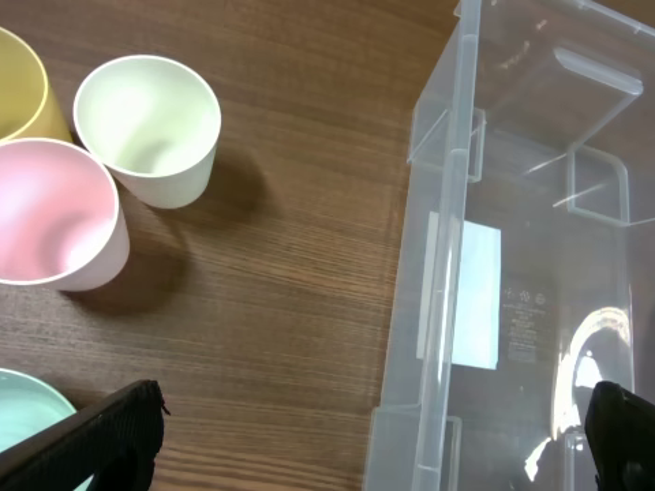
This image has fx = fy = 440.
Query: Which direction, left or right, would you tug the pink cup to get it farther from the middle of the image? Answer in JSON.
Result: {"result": "left"}
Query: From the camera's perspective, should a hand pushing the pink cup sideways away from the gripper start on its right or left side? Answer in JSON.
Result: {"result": "right"}
